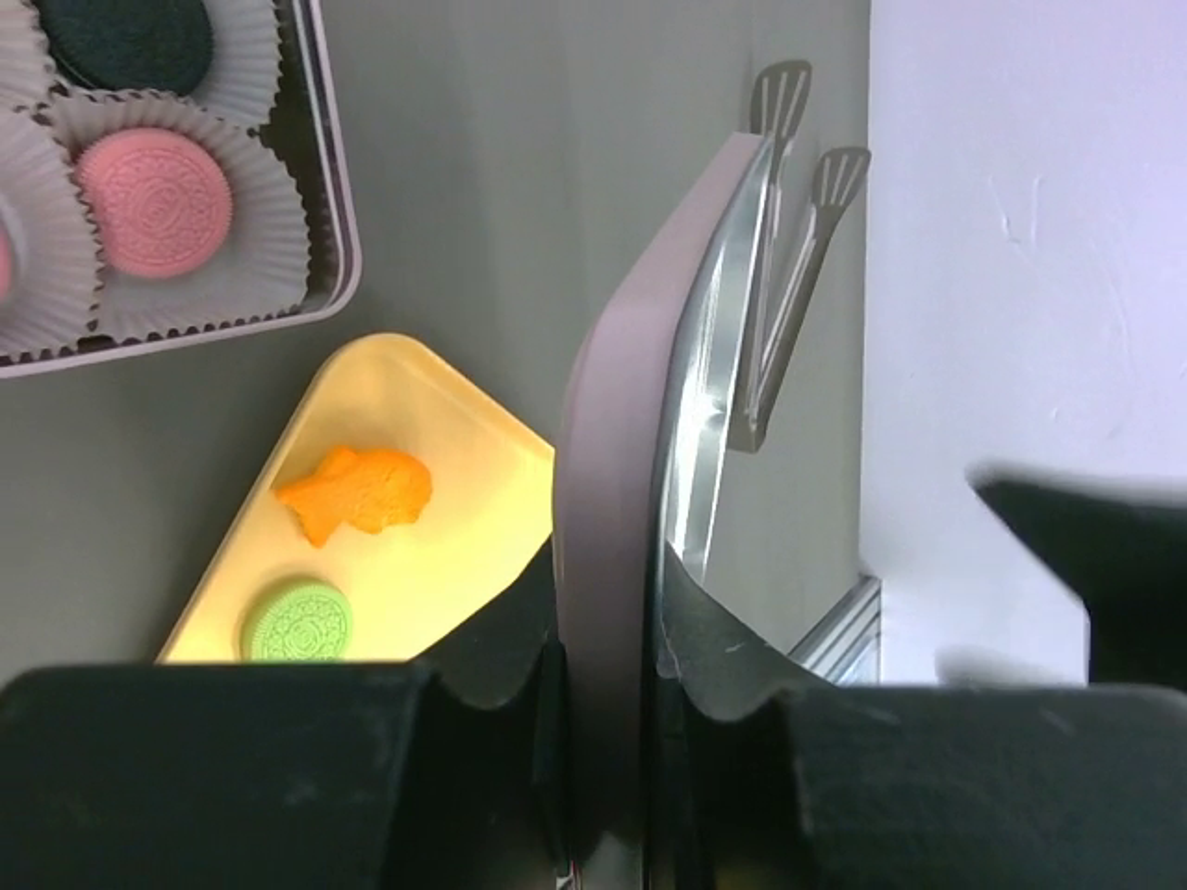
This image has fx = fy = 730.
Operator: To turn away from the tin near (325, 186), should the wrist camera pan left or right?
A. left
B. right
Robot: B
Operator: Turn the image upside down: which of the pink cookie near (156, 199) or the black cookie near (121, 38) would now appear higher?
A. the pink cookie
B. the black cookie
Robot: A
